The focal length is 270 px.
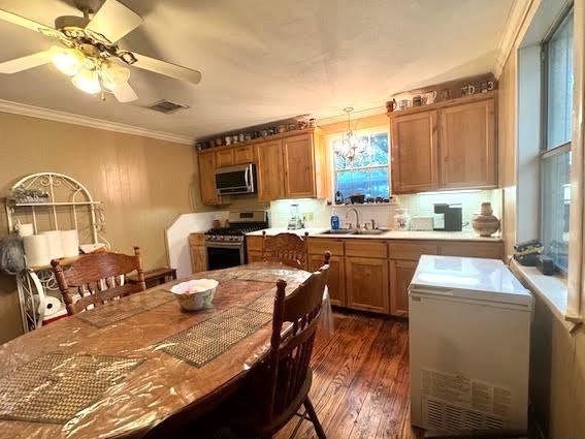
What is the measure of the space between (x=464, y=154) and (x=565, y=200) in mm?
1281

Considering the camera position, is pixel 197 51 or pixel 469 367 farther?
pixel 197 51

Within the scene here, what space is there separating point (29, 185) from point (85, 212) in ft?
1.74

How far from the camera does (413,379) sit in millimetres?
1475

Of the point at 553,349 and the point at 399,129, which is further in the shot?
the point at 399,129

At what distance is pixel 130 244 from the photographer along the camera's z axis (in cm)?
358

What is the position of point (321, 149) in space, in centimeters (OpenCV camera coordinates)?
(39, -93, 360)

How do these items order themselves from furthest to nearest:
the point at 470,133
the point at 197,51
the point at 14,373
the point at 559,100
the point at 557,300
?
the point at 470,133 > the point at 197,51 > the point at 559,100 > the point at 557,300 > the point at 14,373

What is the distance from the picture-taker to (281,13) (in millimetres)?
1564

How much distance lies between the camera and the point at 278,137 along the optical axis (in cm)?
363

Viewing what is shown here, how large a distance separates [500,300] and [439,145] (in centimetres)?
186

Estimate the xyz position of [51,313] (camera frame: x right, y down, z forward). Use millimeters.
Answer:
(-2122, 830, 2490)

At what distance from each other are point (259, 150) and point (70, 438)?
11.4 ft

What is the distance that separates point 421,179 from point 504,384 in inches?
77.8

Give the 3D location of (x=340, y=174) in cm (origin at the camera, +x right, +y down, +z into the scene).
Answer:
(67, -62, 366)

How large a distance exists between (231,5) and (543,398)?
2.65 meters

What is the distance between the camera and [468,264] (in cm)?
173

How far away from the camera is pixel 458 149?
2557 mm

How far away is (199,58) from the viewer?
2.00 meters

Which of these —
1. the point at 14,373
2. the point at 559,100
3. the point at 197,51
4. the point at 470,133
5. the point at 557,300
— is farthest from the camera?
the point at 470,133

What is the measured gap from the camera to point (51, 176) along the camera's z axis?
292 cm

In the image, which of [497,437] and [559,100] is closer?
[497,437]

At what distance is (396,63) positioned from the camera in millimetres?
2159
